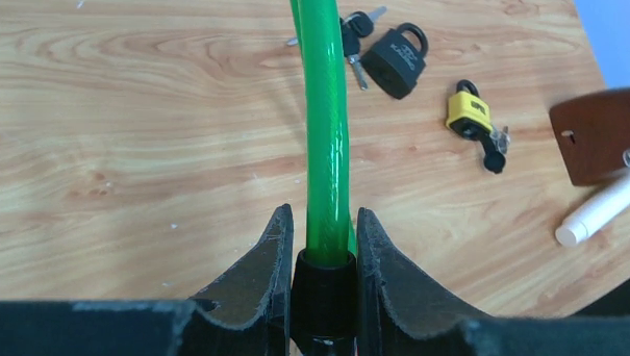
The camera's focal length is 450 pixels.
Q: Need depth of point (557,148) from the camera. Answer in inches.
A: 21.6 inches
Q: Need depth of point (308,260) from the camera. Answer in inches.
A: 4.8 inches
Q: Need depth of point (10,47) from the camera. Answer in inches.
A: 11.8 inches
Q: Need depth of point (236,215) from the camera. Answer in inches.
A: 13.4 inches
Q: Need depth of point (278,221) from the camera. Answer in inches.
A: 5.1 inches
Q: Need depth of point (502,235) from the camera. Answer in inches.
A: 18.3 inches
